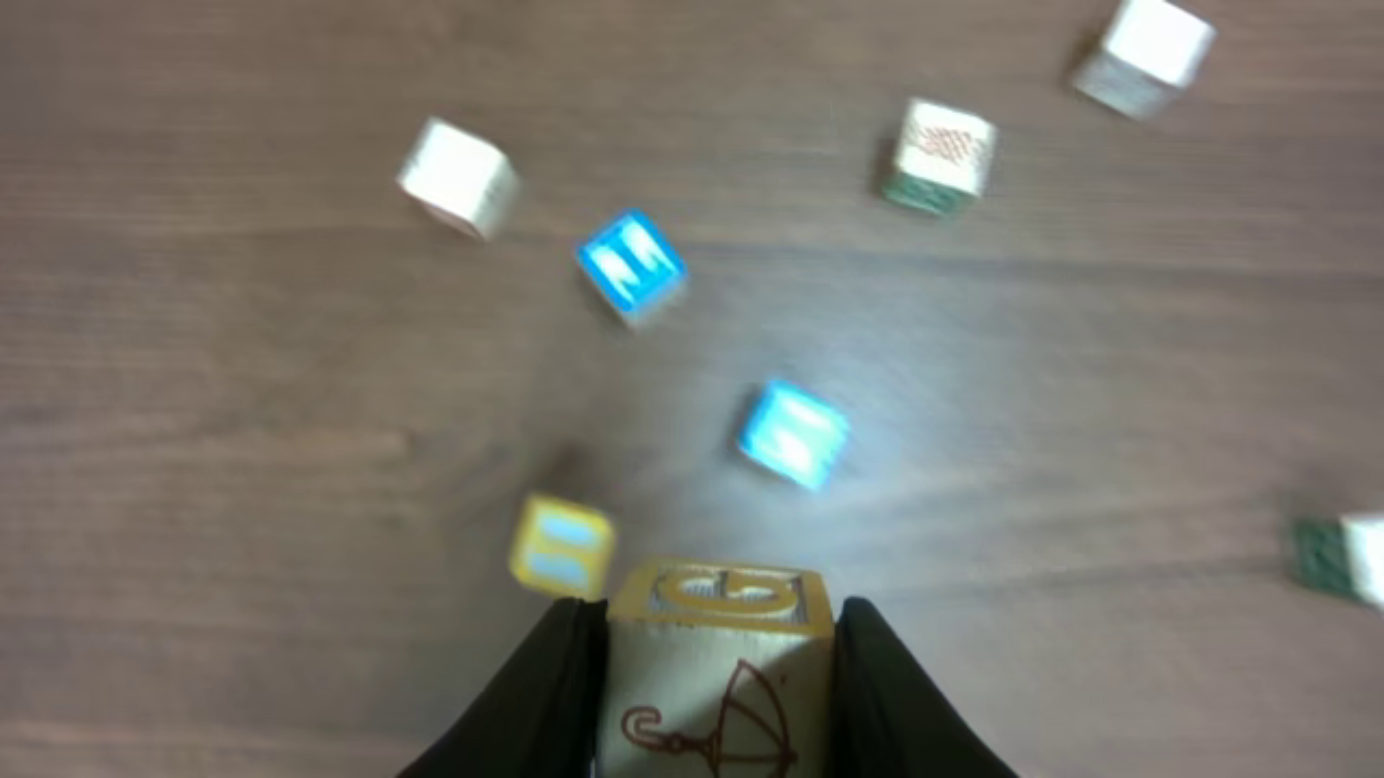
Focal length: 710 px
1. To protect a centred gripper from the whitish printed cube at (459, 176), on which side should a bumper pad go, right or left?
left
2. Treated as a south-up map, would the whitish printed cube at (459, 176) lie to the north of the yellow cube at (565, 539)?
no
